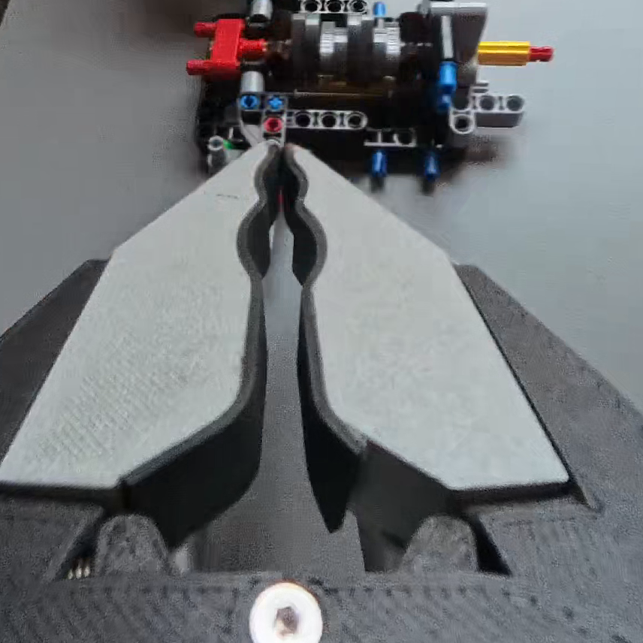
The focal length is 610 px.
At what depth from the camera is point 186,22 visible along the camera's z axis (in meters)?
0.215

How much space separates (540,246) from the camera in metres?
0.183

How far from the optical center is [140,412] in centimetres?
7.4

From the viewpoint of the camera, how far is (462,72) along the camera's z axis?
176 mm

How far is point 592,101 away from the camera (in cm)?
19.6
